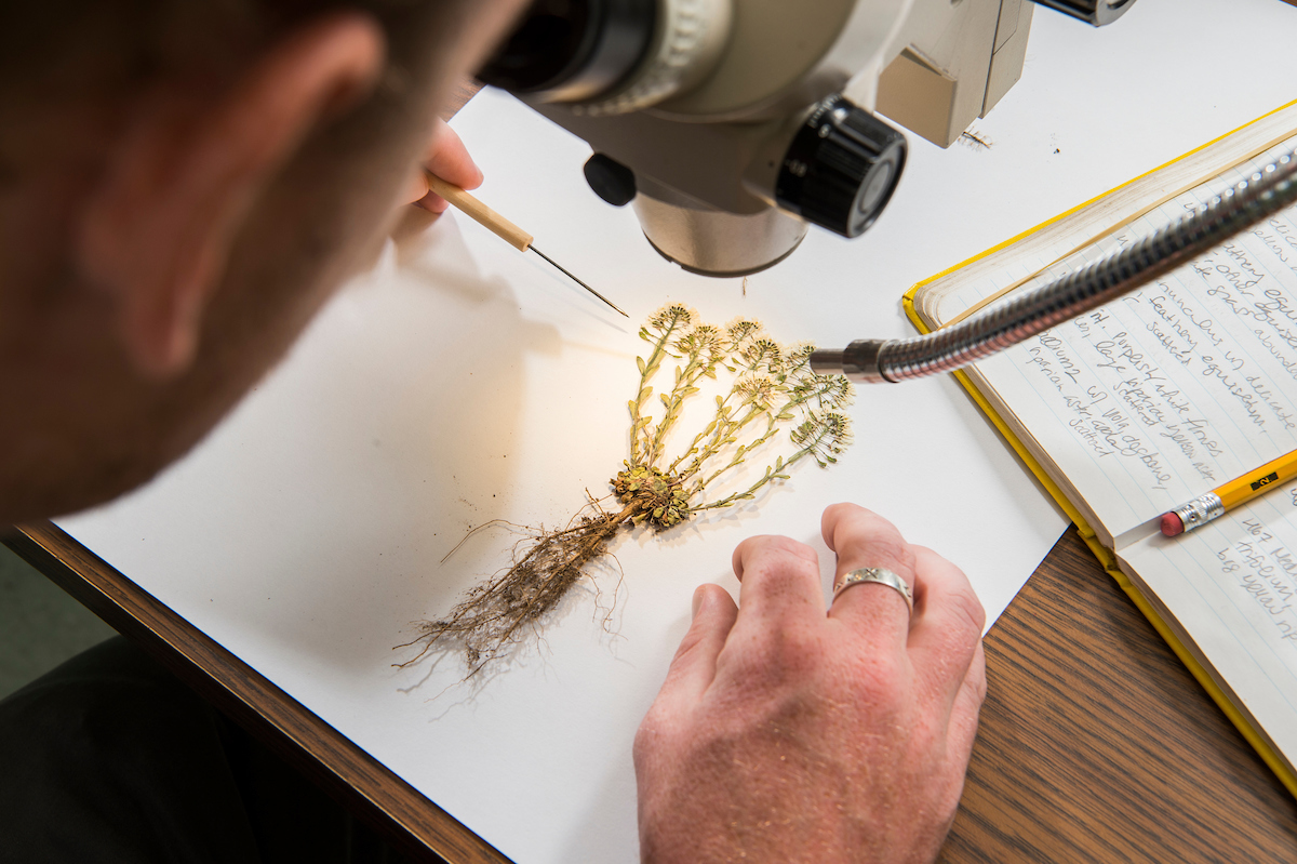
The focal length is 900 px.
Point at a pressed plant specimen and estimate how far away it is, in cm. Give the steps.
Position in the image: (656, 476)
Edges: (411, 660), (812, 348)
Size in pixels = √((812 − 411)² + (660 − 348)²) = 508 px
Real size ≈ 22.0 cm
Depth = focal length × real size / size in pixels = 900 × 22.0 / 508 = 39.0 cm
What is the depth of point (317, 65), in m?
0.137
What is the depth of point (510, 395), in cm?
40.7
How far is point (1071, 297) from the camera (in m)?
0.251
